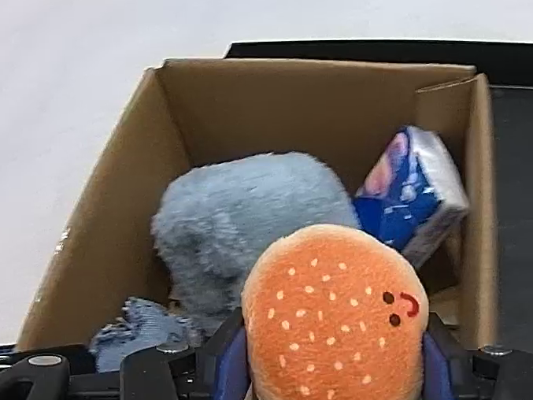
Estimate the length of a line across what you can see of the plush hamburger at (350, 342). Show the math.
Actual span ≈ 3.7 cm
Edge pixels: (246, 342), (423, 342)
Span in pixels = 423 - 246 = 177 px
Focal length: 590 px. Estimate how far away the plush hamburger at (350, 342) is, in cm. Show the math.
Distance = focal length · actual span / span in pixels = 590 · 3.7 / 177 = 12.3 cm
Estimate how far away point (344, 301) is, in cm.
12.3
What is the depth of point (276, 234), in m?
0.21
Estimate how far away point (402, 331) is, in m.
0.12
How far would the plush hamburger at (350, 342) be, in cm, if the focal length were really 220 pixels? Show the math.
Distance = focal length · actual span / span in pixels = 220 · 3.7 / 177 = 4.6 cm
